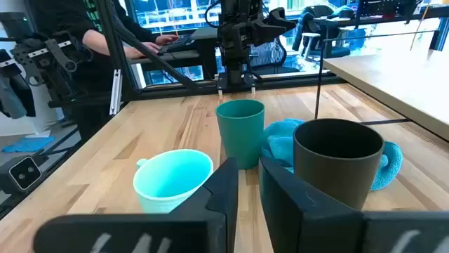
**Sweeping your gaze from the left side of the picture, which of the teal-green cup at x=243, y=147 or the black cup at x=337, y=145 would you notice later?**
the black cup

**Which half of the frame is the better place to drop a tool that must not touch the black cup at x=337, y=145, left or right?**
left

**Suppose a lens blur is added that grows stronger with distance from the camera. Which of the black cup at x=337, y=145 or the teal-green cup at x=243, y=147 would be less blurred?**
the black cup

